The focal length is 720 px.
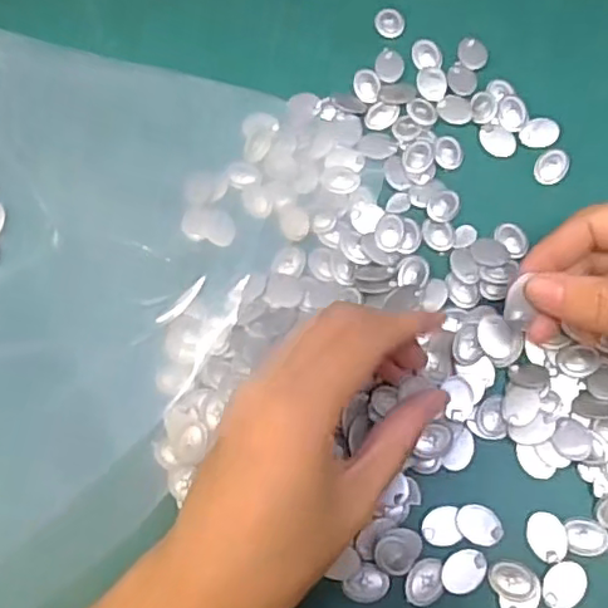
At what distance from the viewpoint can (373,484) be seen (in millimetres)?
254

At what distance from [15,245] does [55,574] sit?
0.656ft

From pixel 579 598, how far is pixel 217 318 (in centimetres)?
19.1

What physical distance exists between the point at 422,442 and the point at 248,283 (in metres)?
0.108

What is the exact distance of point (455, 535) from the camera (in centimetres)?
29.6

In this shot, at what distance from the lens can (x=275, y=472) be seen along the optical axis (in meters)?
0.228

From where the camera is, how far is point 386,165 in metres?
0.351

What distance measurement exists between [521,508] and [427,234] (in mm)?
129

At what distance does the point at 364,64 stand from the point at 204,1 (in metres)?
0.100

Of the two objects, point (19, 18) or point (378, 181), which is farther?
point (19, 18)

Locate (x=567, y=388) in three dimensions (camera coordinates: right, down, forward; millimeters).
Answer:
(114, 37, 308)

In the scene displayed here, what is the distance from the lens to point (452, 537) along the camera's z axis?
295 millimetres

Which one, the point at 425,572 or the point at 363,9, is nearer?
the point at 425,572

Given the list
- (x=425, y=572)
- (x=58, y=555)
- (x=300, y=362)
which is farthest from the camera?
(x=425, y=572)

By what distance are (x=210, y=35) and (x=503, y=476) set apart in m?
0.270

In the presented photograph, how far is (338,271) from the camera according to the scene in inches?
13.21

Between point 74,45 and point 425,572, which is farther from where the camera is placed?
point 74,45

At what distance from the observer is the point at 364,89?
1.197 feet

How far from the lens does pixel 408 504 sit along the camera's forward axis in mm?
303

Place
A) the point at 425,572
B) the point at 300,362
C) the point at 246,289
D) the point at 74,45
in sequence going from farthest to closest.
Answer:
the point at 74,45
the point at 246,289
the point at 425,572
the point at 300,362

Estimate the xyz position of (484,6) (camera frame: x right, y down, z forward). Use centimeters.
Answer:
(9.7, -16.0, 38.1)

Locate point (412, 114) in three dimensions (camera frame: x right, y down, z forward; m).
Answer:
(0.054, -0.095, 0.358)

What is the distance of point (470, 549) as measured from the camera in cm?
29.4
